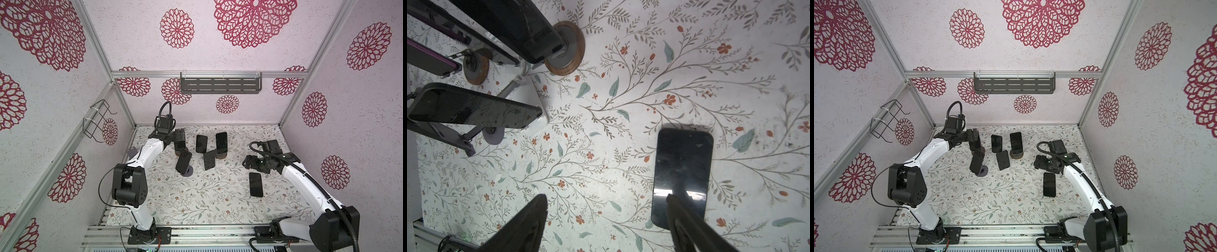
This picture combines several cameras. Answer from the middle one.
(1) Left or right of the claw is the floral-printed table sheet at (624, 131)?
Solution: Right
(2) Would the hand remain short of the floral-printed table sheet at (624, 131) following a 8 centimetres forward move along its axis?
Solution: Yes
